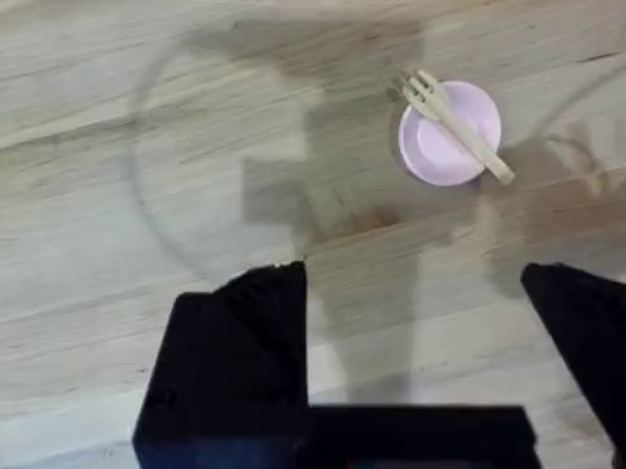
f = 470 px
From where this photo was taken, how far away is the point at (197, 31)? 354 mm
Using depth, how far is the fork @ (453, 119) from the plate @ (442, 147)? 24 mm
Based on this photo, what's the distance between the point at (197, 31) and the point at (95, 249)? 193 mm
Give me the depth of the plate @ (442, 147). 378 mm
